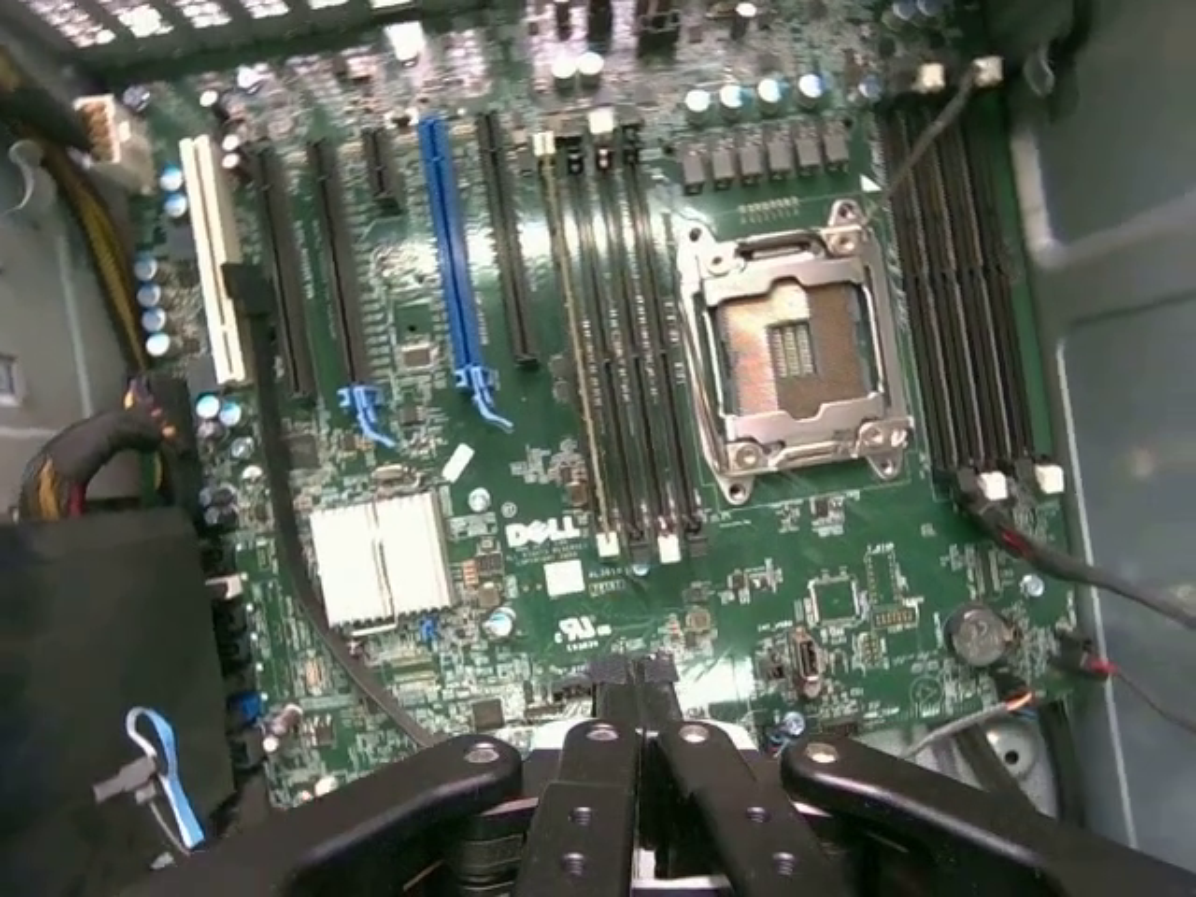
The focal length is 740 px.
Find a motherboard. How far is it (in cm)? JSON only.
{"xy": [638, 384], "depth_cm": 26.3}
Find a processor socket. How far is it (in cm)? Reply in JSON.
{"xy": [787, 316], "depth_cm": 26.6}
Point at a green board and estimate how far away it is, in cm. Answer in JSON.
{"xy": [856, 559], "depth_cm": 27.0}
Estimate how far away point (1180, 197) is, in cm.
20.8
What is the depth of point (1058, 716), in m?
0.283
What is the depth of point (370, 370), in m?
0.268
